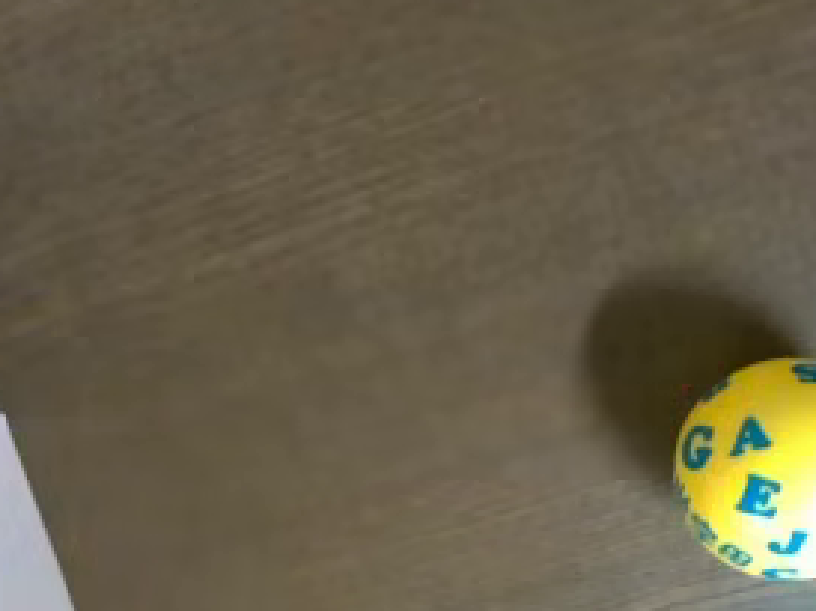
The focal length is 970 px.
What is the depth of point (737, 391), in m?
0.277
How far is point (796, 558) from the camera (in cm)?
26.9
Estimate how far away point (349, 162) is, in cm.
31.9
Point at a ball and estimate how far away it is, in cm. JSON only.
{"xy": [793, 475], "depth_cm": 26.1}
